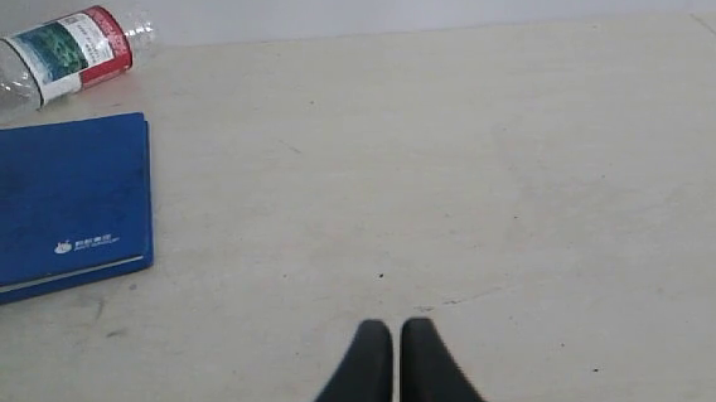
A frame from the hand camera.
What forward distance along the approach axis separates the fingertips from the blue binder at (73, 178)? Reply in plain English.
314 millimeters or so.
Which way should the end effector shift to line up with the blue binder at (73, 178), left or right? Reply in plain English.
Left.
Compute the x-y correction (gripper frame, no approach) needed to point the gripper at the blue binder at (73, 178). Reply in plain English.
You'd move 224 millimeters to the left and 69 millimeters down.
